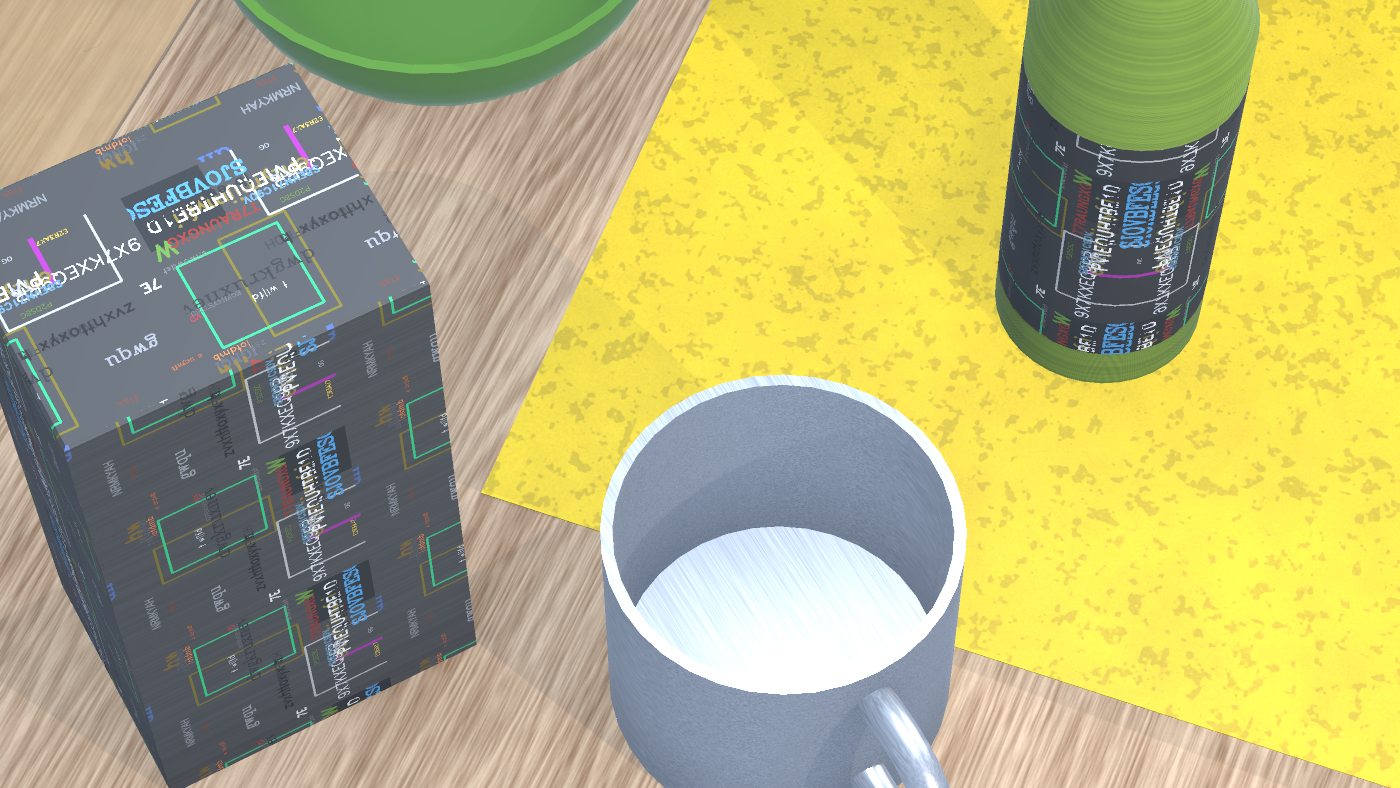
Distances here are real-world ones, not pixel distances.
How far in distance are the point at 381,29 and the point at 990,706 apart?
0.28 meters

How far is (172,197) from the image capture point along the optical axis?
0.79 metres

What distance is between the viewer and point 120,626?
82.2cm

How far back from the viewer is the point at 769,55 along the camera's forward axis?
1.02 meters

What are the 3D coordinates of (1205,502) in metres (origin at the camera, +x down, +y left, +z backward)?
(0.029, -0.136, -0.943)

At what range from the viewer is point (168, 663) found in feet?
2.78

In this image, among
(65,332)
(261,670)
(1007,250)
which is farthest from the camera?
(1007,250)

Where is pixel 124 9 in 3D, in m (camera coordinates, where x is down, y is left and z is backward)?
(-0.215, 0.322, -1.958)

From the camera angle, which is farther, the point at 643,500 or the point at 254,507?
the point at 643,500

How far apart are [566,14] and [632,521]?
20.2 centimetres

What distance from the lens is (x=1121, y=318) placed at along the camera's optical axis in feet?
3.07

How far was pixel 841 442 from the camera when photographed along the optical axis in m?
0.89

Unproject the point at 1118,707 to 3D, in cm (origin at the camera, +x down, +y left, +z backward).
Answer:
(8.2, -10.9, -91.2)

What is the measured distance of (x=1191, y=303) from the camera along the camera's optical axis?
948mm

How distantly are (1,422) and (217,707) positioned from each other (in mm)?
130

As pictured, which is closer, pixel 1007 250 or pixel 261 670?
pixel 261 670

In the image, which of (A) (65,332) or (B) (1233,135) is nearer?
(A) (65,332)

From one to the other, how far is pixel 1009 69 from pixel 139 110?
25.3 cm

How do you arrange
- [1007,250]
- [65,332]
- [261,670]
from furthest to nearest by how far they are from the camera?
1. [1007,250]
2. [261,670]
3. [65,332]

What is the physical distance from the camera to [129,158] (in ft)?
2.60

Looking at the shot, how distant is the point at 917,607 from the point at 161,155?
24.7 centimetres

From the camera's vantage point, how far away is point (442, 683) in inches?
36.09

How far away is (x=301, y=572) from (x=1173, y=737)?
232 mm
